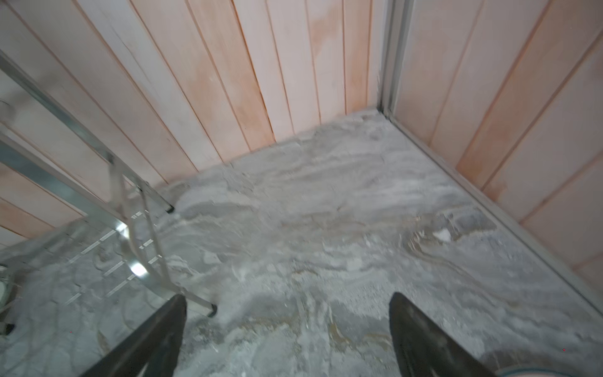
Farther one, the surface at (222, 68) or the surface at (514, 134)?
surface at (222, 68)
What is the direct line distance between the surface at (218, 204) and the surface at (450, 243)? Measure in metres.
0.401
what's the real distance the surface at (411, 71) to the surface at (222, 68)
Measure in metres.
0.359
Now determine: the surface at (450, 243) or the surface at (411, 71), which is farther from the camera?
surface at (411, 71)
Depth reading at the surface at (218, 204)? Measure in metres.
0.436
